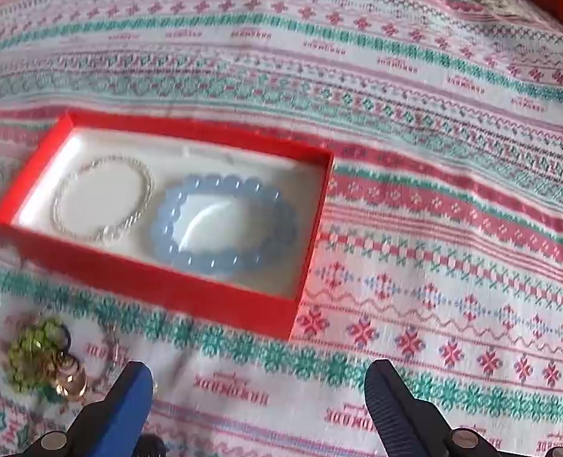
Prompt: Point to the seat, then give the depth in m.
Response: not in this picture

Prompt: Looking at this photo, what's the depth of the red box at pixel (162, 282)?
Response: ~0.181 m

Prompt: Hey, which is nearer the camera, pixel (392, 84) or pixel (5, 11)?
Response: pixel (392, 84)

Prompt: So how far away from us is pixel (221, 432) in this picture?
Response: ~0.175 m

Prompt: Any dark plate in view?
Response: no

